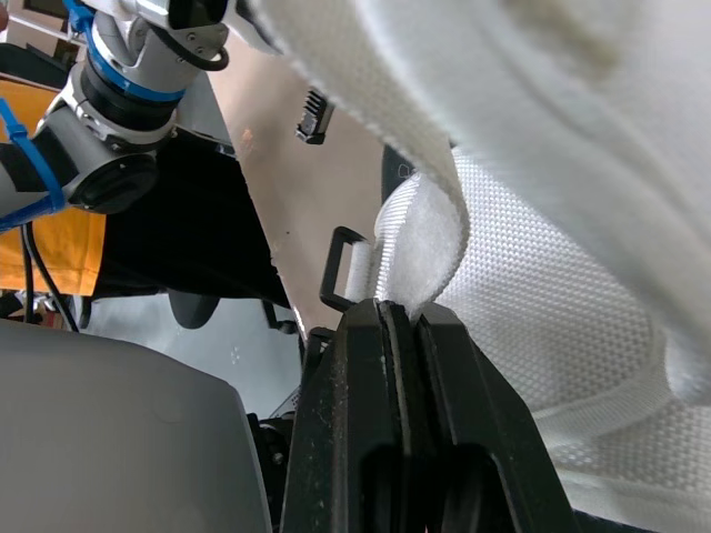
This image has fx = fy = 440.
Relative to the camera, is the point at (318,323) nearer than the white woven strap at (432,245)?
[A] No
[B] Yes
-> A
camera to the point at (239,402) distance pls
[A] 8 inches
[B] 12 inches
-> B
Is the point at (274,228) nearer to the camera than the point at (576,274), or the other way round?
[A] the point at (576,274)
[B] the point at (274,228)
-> A
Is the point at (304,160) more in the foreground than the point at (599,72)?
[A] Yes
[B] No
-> B
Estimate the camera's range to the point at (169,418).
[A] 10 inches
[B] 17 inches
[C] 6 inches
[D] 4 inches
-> A
